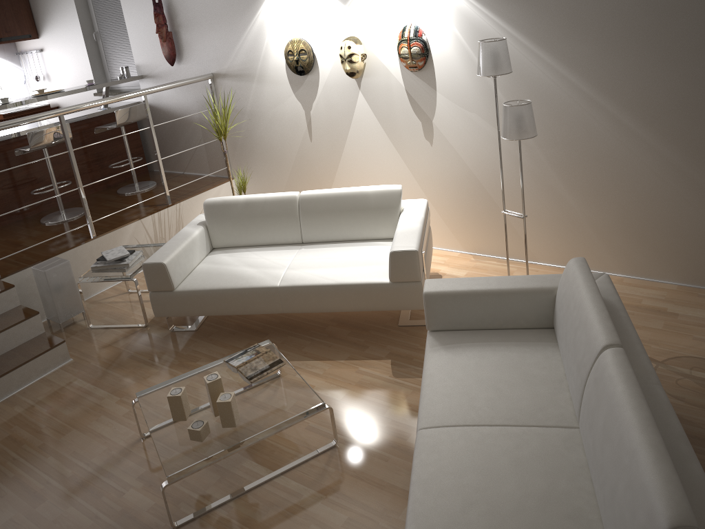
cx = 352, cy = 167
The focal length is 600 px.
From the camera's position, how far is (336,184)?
5230 mm

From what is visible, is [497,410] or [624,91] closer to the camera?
[497,410]

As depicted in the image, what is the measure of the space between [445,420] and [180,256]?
225 cm

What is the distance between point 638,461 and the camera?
5.32ft

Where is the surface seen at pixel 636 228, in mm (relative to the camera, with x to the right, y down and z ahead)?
(1815, 386, 3853)

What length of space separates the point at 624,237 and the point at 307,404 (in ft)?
7.78

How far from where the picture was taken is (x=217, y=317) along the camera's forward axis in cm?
422

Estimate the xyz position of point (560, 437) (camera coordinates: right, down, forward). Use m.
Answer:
(0.75, 0.97, 2.17)

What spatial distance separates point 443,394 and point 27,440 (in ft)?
7.46

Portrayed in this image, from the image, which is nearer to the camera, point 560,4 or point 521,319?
point 521,319

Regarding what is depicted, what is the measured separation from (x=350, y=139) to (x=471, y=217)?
1181 mm

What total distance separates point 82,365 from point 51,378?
18 cm

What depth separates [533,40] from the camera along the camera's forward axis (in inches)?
153

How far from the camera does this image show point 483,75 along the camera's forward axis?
11.4 ft

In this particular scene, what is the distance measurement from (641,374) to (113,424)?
263 cm

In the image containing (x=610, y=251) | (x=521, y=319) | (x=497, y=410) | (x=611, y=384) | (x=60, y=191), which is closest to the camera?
(x=611, y=384)

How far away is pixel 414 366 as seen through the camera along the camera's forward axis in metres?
3.36

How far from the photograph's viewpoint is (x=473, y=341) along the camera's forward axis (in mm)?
2813

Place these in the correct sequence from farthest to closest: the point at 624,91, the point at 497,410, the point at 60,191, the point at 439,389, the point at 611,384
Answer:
the point at 60,191 > the point at 624,91 > the point at 439,389 > the point at 497,410 > the point at 611,384

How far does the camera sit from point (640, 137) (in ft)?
12.1

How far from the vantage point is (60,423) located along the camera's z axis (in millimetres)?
3300

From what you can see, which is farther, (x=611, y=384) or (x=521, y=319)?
(x=521, y=319)

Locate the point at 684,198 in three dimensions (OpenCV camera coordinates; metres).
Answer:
(2.00, 0.19, 3.64)
